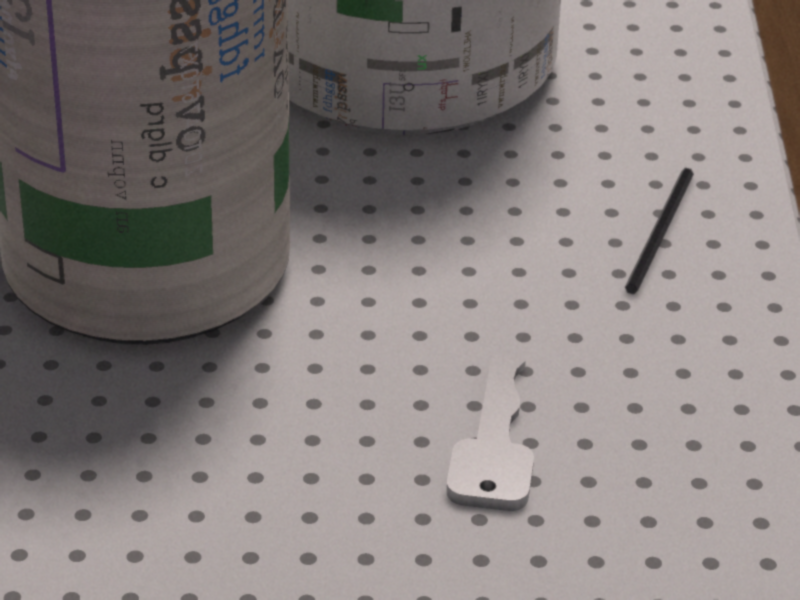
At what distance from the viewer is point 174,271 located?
572mm

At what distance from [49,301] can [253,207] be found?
5.6cm

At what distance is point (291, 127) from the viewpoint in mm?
663

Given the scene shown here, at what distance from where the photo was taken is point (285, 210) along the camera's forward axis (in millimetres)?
596

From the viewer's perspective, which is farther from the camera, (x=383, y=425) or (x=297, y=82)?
(x=297, y=82)

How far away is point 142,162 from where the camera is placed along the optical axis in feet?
1.80

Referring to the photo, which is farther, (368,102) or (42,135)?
(368,102)

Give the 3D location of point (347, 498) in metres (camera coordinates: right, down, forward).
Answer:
(-0.012, 0.046, 0.550)

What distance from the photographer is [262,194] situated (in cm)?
57.7

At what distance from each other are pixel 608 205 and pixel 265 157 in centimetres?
11.1

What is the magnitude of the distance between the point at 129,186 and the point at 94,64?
0.113 ft

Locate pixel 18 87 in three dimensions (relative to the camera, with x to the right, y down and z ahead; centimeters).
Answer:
(-8.8, -4.9, 54.7)

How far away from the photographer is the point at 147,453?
1.837 feet

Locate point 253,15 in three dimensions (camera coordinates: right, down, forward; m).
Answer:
(-0.033, -0.065, 0.542)

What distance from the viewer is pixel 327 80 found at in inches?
25.56

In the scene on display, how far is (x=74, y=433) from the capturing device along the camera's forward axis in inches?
22.24

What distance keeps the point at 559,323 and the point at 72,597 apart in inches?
5.85

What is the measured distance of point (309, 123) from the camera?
66.5cm

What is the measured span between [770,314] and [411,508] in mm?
117

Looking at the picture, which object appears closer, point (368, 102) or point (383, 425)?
point (383, 425)

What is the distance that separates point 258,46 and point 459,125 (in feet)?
0.39
